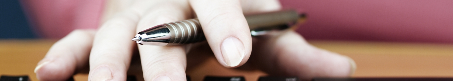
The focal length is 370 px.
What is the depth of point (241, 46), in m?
0.230
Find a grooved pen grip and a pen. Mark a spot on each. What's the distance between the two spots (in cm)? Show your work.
Grooved pen grip: pixel (185, 31), depth: about 23.1 cm
Pen: pixel (197, 34), depth: about 25.4 cm
Difference in the image plane: about 0.6 cm
Depth difference = 25.4 - 23.1 = 2.3 cm
Straight-line distance = sqrt(difference in the image plane^2 + depth difference^2) = sqrt(0.6^2 + 2.3^2) = 2.4 cm
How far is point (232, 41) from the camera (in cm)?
23.4
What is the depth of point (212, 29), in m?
0.249
